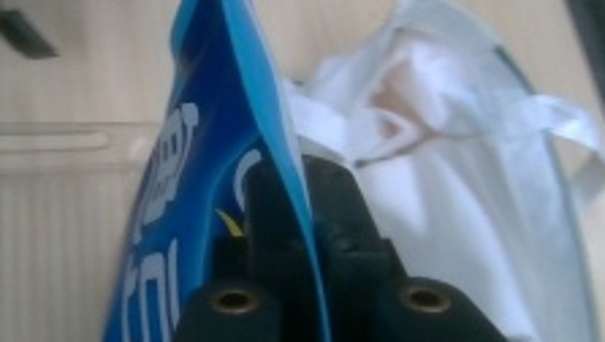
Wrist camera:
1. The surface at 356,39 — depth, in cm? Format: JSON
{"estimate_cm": 50.0}
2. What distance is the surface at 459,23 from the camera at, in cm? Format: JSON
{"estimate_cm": 40.7}
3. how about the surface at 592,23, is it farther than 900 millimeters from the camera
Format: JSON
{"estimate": true}
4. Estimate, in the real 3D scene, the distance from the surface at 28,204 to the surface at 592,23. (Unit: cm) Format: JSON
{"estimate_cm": 142.6}
